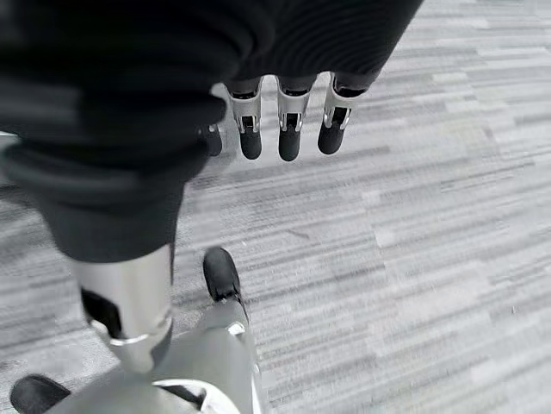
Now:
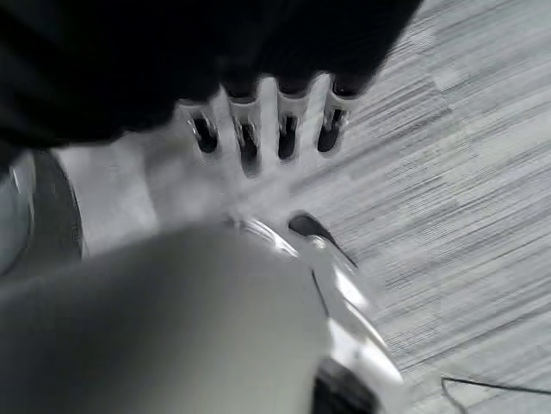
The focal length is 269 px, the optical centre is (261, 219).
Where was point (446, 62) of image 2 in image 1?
[384, 215]
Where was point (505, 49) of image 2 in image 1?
[428, 215]
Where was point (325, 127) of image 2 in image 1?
on the gripper
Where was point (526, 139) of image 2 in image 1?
[435, 295]
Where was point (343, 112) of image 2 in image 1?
on the gripper
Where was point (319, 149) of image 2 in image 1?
on the gripper
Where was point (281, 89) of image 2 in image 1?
on the gripper
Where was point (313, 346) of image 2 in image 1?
moved
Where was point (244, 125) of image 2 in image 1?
on the gripper
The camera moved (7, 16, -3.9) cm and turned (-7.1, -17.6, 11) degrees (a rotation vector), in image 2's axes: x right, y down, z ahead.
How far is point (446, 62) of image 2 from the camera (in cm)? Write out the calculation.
Match in image 1: (384, 215)
Lens distortion: small
With the camera's turn undone = (384, 215) rotated by (7.1, 17.6, -11) degrees = (500, 138)
Shift in y = 138 - 62 = 76 px
Pixels from centre = 138 - 219 = -81 px
Depth = (focal length · move down - pixels from centre · move ahead) / shift = (269 · 16 - (-81) · (-3.9)) / 76 = (4304 - 315.9) / 76 = 3988.1 / 76 = 52.5 cm
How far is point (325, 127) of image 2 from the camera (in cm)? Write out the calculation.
Match in image 1: it moves with the camera, so can't triangulate
Depth ≈ 13.7 cm
